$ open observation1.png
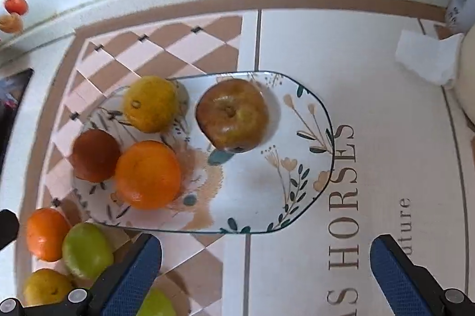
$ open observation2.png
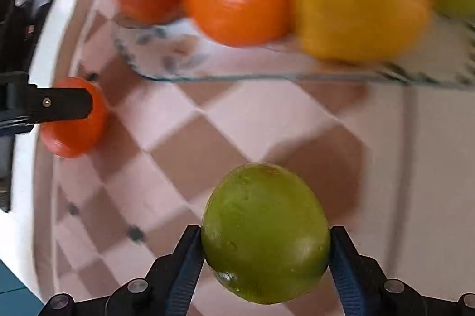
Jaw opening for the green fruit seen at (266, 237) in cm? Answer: Roughly 4.7 centimetres
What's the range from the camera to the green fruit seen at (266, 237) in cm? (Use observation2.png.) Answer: Roughly 8.6 centimetres
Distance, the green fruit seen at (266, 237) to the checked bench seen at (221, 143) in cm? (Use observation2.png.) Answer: Roughly 8.0 centimetres
